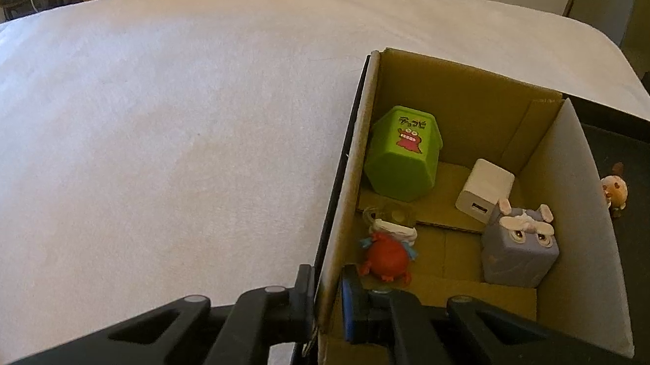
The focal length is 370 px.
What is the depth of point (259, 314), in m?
0.087
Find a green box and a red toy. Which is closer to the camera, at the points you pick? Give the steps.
Green box: at (400, 166), depth ≈ 24.1 cm
Red toy: at (387, 262), depth ≈ 21.5 cm
Compare the depths: 21.5 < 24.1
Closer to the camera: red toy
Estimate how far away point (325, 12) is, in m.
0.466
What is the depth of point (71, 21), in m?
0.507
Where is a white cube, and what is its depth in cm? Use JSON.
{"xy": [487, 184], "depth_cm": 25.5}
